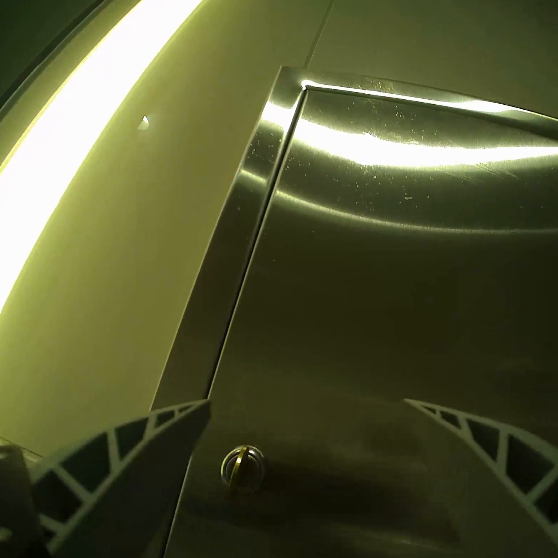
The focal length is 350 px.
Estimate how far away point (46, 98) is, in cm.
21.3
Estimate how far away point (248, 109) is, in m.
0.241
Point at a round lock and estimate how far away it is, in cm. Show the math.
Position in the image: (243, 468)
Edge pixels: (242, 445), (242, 493)
Size in the image = 493 - 445 = 48 px
Real size: about 2.1 cm
Depth = focal length * real size / size in the image = 350 * 2.1 / 48 = 15.3 cm
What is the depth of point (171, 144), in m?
0.230
